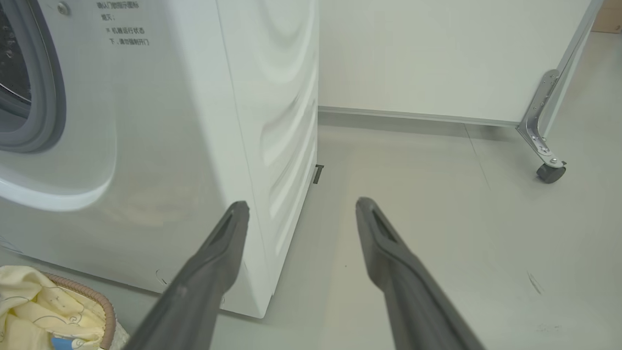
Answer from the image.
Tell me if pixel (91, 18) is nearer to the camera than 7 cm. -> nope
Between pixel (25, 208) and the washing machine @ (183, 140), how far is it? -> 32.3 cm
